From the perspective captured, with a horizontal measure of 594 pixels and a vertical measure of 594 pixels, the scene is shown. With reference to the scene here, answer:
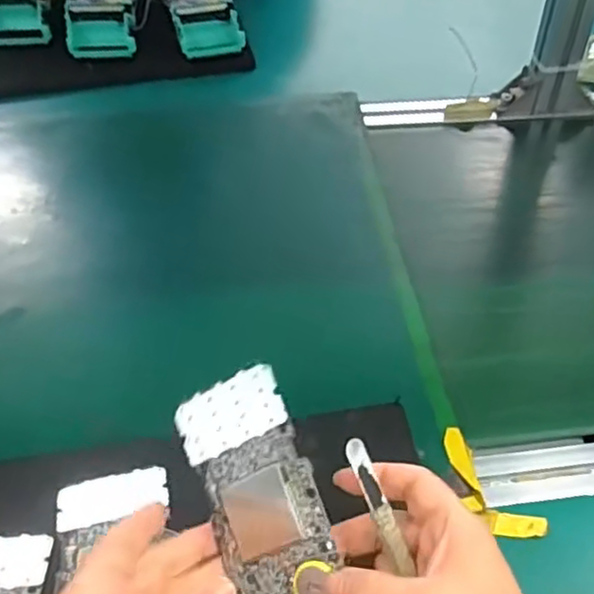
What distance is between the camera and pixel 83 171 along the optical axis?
0.79 m

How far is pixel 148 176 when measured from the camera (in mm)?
806

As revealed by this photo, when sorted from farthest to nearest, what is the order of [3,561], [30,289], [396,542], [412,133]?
[412,133] → [30,289] → [3,561] → [396,542]

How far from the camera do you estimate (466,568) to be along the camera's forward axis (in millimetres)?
292

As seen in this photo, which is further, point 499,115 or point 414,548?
point 499,115

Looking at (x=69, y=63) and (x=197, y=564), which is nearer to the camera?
(x=197, y=564)

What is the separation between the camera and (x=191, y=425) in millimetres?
375

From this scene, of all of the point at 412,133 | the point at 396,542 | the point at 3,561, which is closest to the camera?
the point at 396,542

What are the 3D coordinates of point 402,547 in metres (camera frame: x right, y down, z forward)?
(0.053, 0.125, 0.326)

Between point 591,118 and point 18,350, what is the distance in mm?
649

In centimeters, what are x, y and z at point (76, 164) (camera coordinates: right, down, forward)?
(-23.6, -14.0, 79.3)

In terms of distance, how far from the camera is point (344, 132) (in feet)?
2.38

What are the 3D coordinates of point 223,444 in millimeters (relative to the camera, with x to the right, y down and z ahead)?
(-39, 79, 364)

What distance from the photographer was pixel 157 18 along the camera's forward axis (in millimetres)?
850

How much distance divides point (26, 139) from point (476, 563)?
676 millimetres

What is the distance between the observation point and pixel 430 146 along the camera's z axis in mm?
778

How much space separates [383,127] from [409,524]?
0.52 metres

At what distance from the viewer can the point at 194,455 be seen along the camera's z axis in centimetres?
37.2

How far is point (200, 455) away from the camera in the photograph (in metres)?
0.37

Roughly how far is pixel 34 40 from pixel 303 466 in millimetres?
713

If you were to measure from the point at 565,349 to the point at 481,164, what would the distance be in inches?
9.36

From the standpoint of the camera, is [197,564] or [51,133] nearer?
[197,564]

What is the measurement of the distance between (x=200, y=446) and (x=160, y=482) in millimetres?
82
